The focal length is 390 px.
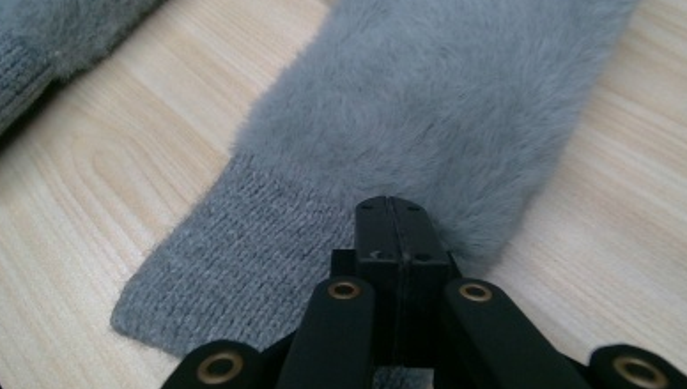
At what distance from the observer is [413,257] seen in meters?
0.077

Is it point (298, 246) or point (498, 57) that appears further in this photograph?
point (498, 57)

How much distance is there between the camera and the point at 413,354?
78 mm

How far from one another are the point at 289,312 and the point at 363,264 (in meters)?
0.038

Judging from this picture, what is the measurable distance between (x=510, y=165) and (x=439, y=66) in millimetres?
49

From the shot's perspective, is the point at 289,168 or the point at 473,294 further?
the point at 289,168

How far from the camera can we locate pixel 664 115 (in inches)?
5.66

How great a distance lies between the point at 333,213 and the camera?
0.125 meters

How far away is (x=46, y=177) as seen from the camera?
0.160m

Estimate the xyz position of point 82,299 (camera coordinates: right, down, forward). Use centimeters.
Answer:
(-9.4, 3.8, 13.8)

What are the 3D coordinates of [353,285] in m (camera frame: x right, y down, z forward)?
(0.002, 0.017, 0.071)

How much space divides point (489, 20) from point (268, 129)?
0.313 ft

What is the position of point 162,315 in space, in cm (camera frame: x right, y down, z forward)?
(-5.1, 3.4, 10.9)

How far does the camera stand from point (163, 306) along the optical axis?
0.361 feet

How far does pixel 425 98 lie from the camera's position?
13.7 centimetres

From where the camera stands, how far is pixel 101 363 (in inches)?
5.09

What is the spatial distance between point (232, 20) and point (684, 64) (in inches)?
7.62

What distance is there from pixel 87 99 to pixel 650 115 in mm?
234

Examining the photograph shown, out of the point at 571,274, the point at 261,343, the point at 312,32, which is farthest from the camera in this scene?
the point at 312,32

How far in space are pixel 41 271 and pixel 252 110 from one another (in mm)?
100

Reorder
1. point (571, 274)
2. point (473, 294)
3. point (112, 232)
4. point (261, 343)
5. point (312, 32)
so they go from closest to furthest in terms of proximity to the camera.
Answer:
point (473, 294) → point (261, 343) → point (571, 274) → point (112, 232) → point (312, 32)

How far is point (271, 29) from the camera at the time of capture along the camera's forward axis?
0.179 m

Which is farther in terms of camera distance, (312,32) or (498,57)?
(312,32)
